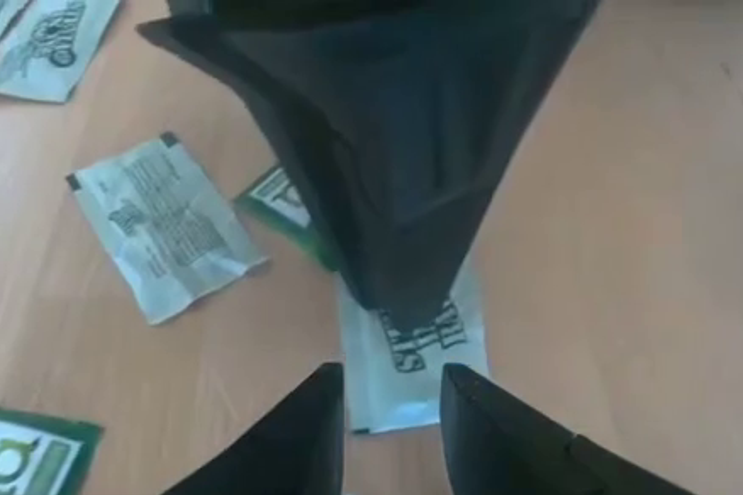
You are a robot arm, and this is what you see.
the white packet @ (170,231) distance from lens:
0.152 m
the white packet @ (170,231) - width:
0.034 m
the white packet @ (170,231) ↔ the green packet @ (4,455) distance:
0.068 m
